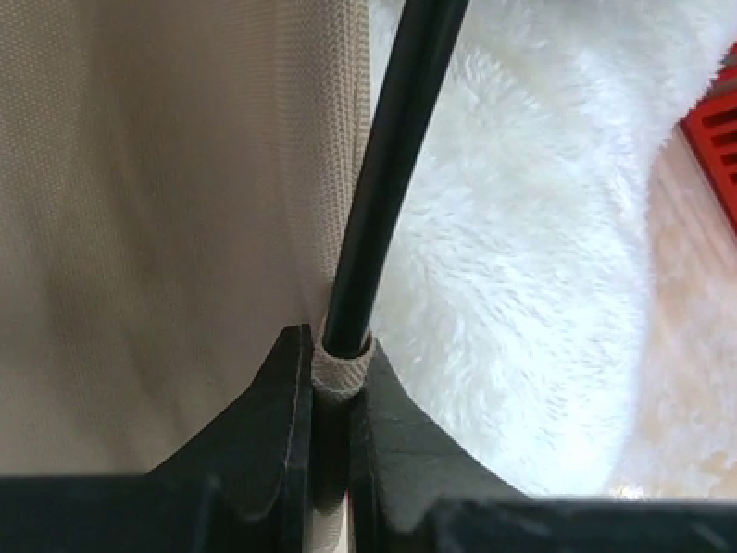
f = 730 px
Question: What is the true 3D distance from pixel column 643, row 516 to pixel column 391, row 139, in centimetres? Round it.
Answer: I get 6 cm.

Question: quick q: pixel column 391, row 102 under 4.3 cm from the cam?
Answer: No.

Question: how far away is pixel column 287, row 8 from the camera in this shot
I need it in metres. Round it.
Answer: I'd estimate 0.09 m.

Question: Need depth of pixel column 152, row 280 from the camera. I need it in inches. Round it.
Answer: Approximately 7 in.

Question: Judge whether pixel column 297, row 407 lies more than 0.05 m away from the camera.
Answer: Yes.

